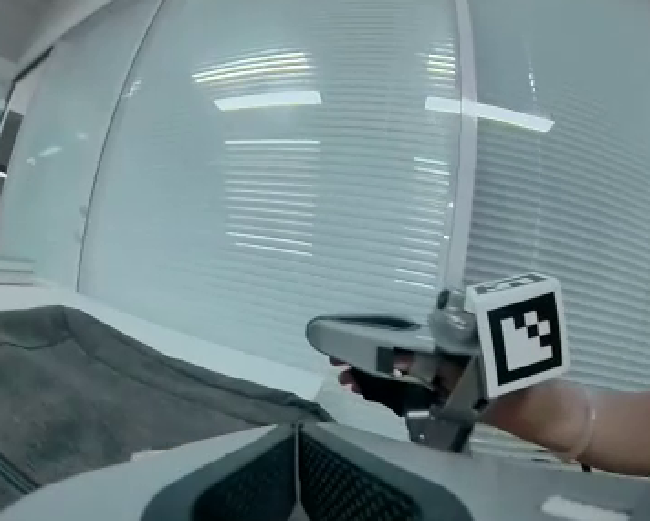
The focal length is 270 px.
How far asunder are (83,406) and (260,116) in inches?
27.59

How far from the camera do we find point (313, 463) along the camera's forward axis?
85 mm

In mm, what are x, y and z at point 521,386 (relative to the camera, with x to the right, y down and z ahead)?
(129, 77, 149)

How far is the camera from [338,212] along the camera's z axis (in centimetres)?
59.1

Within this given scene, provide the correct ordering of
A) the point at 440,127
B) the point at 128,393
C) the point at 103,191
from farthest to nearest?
the point at 103,191
the point at 440,127
the point at 128,393

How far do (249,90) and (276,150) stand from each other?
220mm

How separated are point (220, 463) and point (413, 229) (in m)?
0.548

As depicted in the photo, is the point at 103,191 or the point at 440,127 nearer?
the point at 440,127

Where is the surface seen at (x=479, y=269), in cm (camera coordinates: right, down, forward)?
(30.1, 1.3, 50.9)

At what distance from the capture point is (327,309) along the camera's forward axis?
57.2 centimetres

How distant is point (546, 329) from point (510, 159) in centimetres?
51.5

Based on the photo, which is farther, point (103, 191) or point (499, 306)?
point (103, 191)

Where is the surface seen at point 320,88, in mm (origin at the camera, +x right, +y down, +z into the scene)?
(-5, -424, 634)

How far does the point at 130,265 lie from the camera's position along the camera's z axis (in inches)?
27.55

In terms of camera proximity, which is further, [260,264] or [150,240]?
[150,240]

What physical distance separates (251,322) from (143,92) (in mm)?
884

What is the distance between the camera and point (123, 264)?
2.323 feet

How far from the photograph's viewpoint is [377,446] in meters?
0.080

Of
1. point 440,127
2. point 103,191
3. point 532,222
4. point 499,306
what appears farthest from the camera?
point 103,191

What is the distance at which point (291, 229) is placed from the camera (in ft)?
1.998

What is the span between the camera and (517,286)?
0.161m

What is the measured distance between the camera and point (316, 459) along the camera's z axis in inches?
3.29

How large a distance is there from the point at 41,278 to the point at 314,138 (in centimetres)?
118.4
